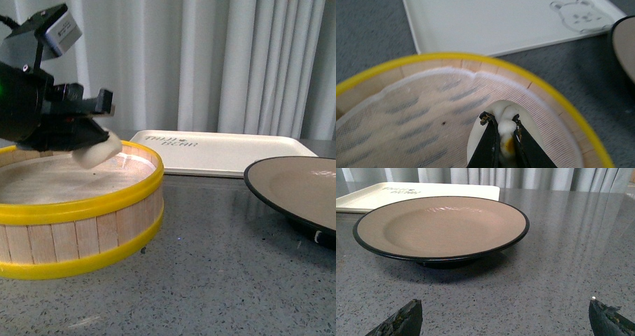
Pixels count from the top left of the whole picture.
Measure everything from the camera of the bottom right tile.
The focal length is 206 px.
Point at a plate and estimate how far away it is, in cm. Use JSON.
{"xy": [440, 225], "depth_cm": 32.7}
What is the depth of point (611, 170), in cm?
63.2
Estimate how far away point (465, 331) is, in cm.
17.8
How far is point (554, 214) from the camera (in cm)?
46.6
